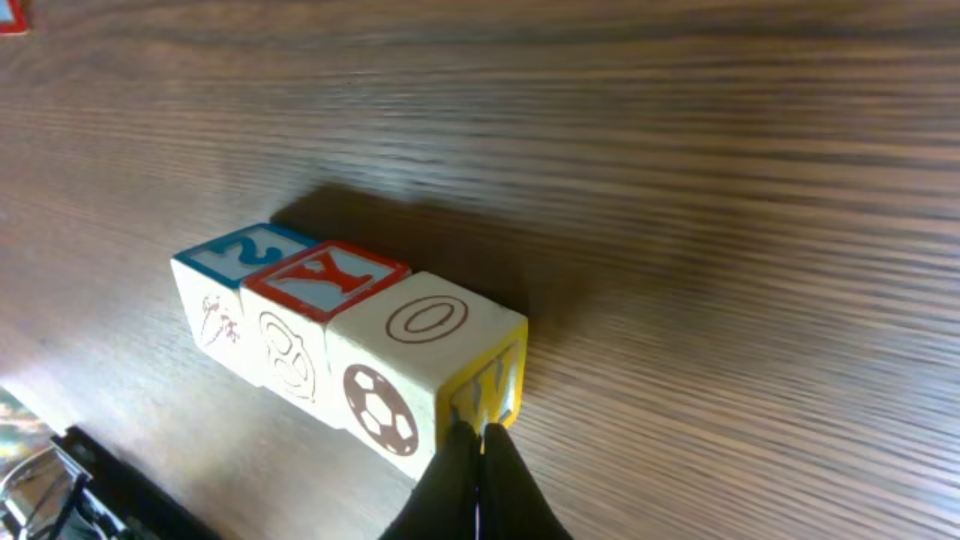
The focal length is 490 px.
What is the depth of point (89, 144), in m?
0.202
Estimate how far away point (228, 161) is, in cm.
14.9
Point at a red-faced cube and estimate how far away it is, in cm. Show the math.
Position in the image: (324, 279)
Edges: (275, 390), (341, 244)
Apparent size = sqrt((341 - 275)^2 + (390 - 244)^2) = 160 px
Physical size: about 4.0 cm
Distance from the camera = focal length * physical size / apparent size = 490 * 4.0 / 160 = 12.2 cm
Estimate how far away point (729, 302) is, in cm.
8.2
